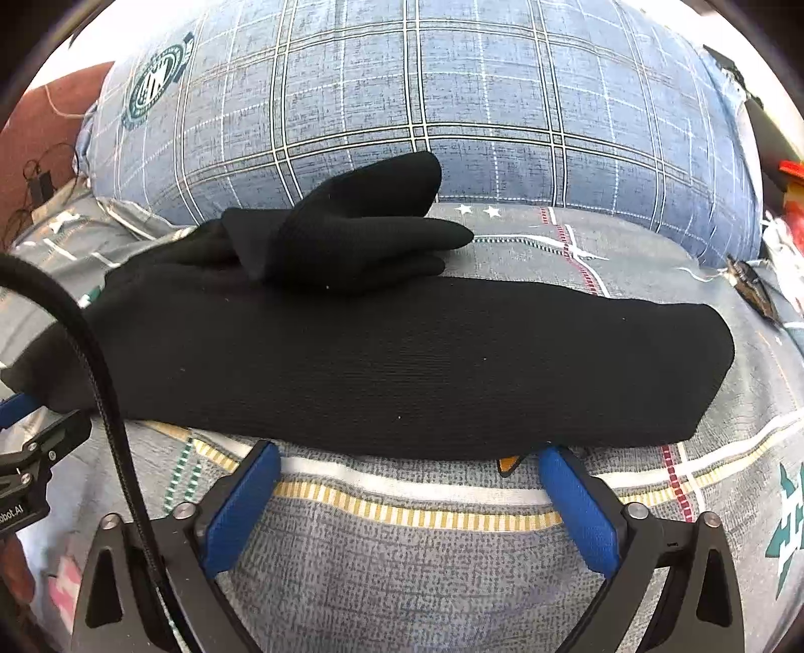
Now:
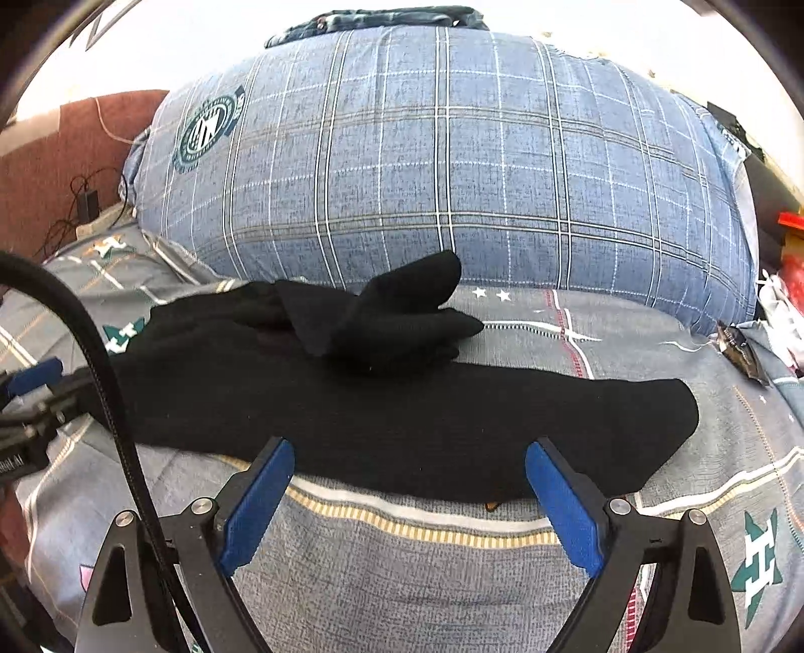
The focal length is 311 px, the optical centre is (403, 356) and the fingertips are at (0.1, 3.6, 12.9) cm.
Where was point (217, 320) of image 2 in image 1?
[159, 265]
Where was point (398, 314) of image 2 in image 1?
[357, 217]
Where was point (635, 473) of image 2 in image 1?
[678, 417]
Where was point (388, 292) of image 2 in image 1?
[347, 191]
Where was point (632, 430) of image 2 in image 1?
[669, 360]
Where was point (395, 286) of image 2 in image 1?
[355, 188]
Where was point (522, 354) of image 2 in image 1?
[522, 268]
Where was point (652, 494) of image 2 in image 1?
[696, 443]
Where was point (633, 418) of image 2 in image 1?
[665, 346]
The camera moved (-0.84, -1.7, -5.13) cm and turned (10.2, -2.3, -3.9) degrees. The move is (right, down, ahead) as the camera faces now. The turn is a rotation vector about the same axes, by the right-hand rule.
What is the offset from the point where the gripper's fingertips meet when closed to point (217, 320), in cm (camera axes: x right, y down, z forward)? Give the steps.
Match in image 1: (159, 265)
Lens distortion: too large to triangulate
Depth by eye: about 24.9 cm
Right of the camera: about -17.2 cm
Down from the camera: about -3.3 cm
From the fingertips = (right, down, depth) - fingertips = (-17.2, -3.3, 24.9) - (0.1, 3.6, 12.9) = (-17.3, -6.9, 12.0) cm
Is that point where the fingertips would close? no
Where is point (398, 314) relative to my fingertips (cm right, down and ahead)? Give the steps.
Match in image 1: (357, 217)
Lens distortion: too large to triangulate
Depth by eye: about 21.1 cm
Right of the camera = (x - centre x) * depth / focal length = (398 - 403) * 21.1 / 311 = -0.3 cm
Down from the camera = (y - centre y) * depth / focal length = (314 - 356) * 21.1 / 311 = -2.8 cm
From the fingertips = (right, down, depth) - fingertips = (-0.3, -2.8, 21.1) - (0.1, 3.6, 12.9) = (-0.4, -6.4, 8.2) cm
Is that point where the fingertips would close? no
